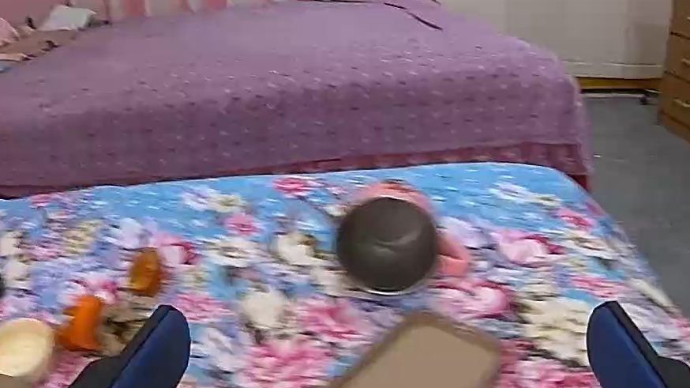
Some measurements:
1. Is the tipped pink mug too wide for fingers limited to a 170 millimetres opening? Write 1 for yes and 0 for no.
0
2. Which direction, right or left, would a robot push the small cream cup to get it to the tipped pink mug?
right
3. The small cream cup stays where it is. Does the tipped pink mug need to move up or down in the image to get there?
down
